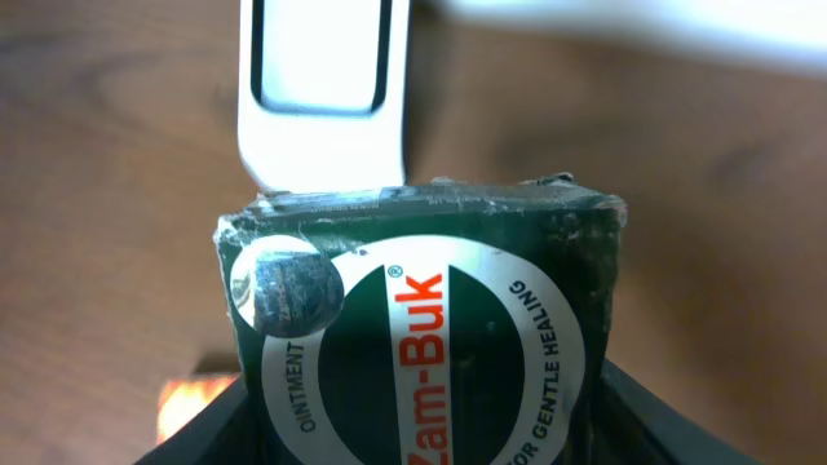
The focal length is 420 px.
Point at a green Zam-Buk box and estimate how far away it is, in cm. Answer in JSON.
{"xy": [420, 295], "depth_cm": 6.7}
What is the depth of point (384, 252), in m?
0.065
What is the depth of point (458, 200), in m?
0.066
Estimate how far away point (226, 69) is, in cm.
28.7
